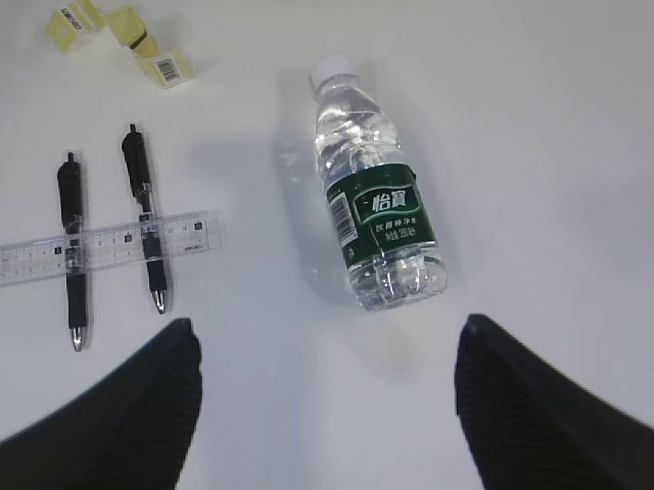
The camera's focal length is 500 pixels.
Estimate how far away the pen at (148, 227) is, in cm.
37.8
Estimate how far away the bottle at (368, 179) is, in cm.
32.0
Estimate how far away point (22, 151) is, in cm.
38.9
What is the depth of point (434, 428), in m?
0.323
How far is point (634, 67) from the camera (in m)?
0.378
